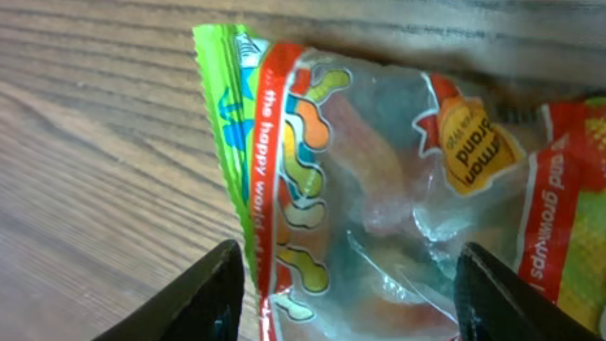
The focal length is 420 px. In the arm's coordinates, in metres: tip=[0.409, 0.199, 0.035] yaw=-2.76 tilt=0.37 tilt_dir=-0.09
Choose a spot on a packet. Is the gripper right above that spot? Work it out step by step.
Packet: at (386, 168)
Going straight down, the gripper lands at: (356, 247)
Gap right in the picture ≈ 0.006 m
Gap up in the picture ≈ 0.019 m
Picture right, in the arm's axes = (cos(yaw), sin(yaw)) = (cos(-2.76), sin(-2.76)) = (-0.928, -0.372)
Picture up, in the arm's axes = (-sin(yaw), cos(yaw)) = (0.372, -0.928)
Move = gap right × picture right + gap up × picture up = 0.006 × (-0.928, -0.372) + 0.019 × (0.372, -0.928) = (0.001, -0.020) m
Target = tip + move = (0.409, 0.199) + (0.001, -0.020) = (0.410, 0.179) m
Length of the move = √(0.001² + (-0.020)²) = 0.02002 m
Lined up (within 0.02 m)? 0.02002 ≥ 0.02, so no
